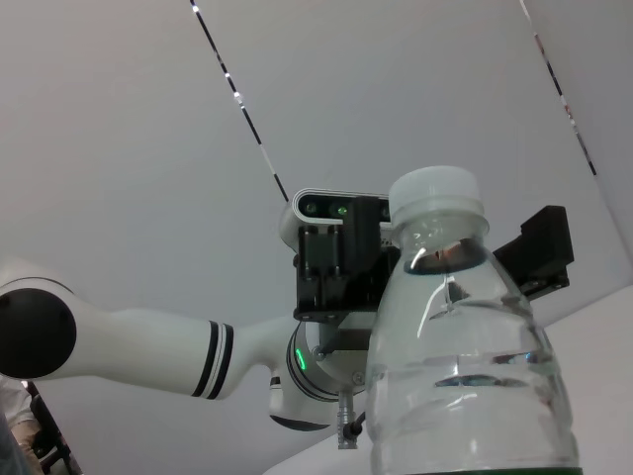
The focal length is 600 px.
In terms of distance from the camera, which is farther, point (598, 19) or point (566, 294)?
point (566, 294)

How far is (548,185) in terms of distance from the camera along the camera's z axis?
0.846m

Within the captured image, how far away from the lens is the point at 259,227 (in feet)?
2.665

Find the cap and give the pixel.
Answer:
(434, 193)

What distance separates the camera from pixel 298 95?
2.634 ft

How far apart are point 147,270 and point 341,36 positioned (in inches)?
15.94

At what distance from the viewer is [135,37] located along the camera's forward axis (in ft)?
2.531

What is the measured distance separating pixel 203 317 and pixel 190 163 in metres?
0.207

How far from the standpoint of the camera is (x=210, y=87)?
2.586 feet

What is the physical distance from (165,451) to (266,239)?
0.322 metres

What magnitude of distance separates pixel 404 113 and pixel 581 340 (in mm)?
373

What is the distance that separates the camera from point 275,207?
0.812 metres

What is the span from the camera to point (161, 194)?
2.605 feet

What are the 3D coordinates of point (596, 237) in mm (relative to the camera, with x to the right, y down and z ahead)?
(389, -1, 858)

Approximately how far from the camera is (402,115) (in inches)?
32.23

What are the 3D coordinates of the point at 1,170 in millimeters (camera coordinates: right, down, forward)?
(-408, -87, 768)
